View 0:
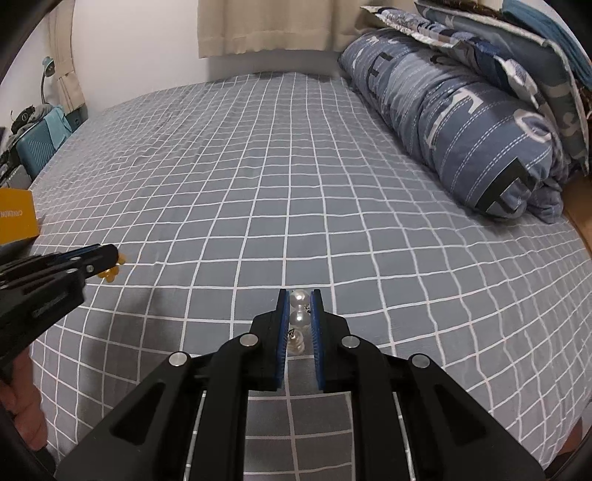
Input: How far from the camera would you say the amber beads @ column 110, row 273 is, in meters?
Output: The camera is 0.141 metres from the amber beads @ column 110, row 273.
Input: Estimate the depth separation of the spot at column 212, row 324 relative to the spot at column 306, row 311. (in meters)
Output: About 0.076 metres.
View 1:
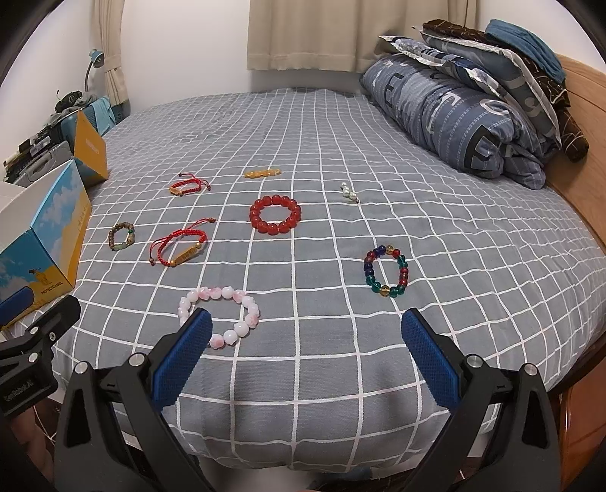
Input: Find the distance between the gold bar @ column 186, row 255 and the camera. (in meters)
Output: 0.239 metres or so.
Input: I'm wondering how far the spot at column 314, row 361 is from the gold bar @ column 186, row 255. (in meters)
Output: I'd say 0.180 metres.
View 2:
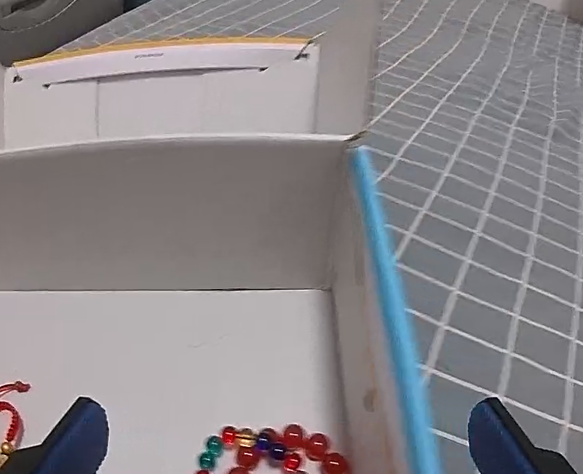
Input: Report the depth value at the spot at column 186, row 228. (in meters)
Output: About 0.255 metres from the camera.
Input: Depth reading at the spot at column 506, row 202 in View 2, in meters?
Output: I'd say 0.397 metres.
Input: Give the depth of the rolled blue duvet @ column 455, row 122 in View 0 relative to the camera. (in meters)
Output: Around 0.272 metres.
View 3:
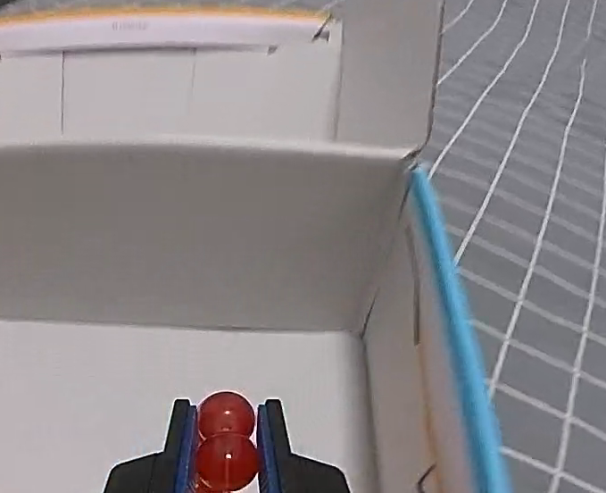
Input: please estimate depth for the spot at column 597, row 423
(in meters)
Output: 0.273 metres.
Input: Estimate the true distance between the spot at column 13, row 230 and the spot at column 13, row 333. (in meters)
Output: Straight line: 0.075 metres.
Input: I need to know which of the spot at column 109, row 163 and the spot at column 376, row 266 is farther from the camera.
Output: The spot at column 376, row 266, it's more distant.
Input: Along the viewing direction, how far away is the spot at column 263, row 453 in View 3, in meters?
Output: Around 0.102 metres.
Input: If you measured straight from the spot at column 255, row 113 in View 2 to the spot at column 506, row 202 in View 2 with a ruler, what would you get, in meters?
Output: 0.259 metres
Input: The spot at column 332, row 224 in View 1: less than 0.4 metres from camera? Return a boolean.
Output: True
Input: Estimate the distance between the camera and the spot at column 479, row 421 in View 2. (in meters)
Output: The depth is 0.099 metres.
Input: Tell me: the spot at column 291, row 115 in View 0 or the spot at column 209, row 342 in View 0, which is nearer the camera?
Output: It looks like the spot at column 209, row 342 in View 0 is nearer.
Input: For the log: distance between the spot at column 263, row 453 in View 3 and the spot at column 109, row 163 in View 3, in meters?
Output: Somewhere around 0.149 metres.
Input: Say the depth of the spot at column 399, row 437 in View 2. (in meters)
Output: 0.132 metres, roughly.
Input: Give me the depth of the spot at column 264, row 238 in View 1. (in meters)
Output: It's roughly 0.276 metres from the lens.
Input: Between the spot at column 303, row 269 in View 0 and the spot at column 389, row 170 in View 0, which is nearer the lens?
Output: The spot at column 303, row 269 in View 0 is closer to the camera.
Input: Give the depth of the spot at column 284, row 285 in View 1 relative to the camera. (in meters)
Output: The spot at column 284, row 285 in View 1 sits about 0.226 metres away.
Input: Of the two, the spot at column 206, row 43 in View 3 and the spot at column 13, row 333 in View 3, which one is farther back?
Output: The spot at column 206, row 43 in View 3 is deeper.
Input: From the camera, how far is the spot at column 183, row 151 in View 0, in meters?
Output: Approximately 0.456 metres.
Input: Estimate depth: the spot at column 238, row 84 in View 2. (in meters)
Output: Depth: 0.429 metres.
